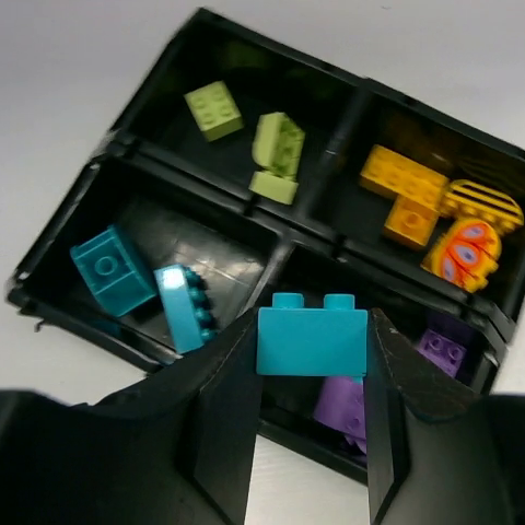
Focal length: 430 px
The lime green brick at <211, 103> is the target; the vertical direction the purple brick at <446, 354> needs to travel in the image is up.
The horizontal direction the lime green brick at <211, 103> must move in the image to reach the purple brick at <446, 354> is right.
